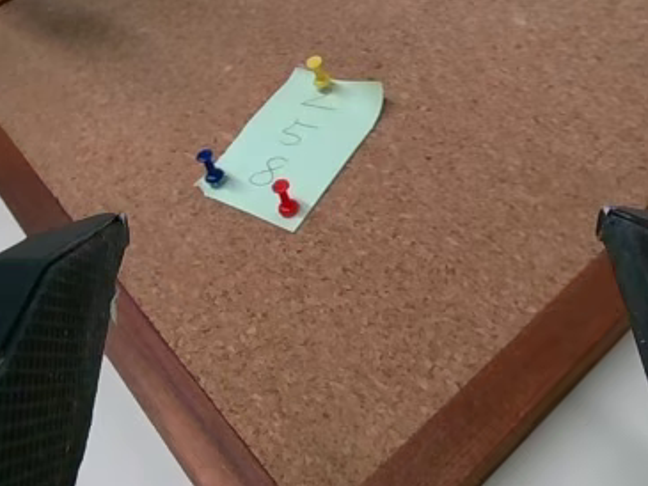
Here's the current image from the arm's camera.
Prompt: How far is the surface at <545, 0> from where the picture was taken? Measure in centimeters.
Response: about 30 centimeters

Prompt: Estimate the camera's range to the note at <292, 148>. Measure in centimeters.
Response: about 28 centimeters

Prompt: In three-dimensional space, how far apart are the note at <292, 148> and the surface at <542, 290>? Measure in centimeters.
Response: about 11 centimeters

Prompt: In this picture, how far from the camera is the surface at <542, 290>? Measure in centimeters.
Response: about 22 centimeters

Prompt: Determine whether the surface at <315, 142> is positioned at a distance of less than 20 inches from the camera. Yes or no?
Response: yes

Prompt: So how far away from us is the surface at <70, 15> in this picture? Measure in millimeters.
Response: about 382 millimeters

